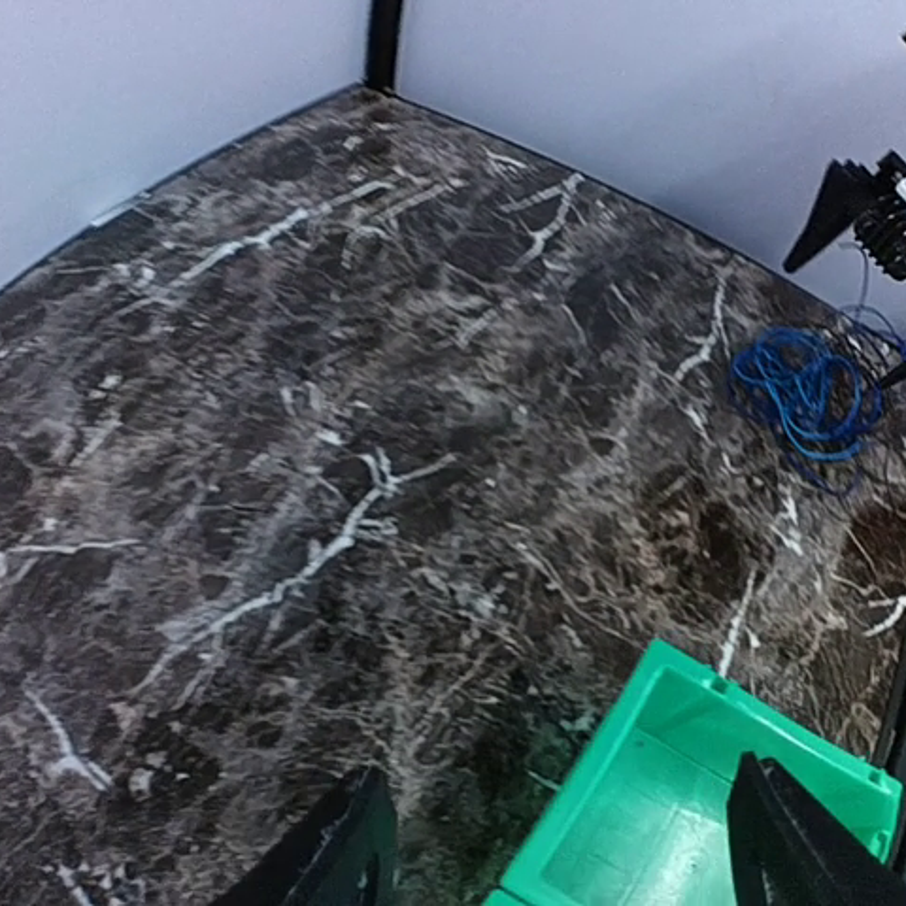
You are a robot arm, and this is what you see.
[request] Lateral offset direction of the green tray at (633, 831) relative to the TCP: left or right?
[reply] The green tray at (633, 831)? right.
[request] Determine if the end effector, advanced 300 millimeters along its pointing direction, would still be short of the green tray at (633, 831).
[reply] No.
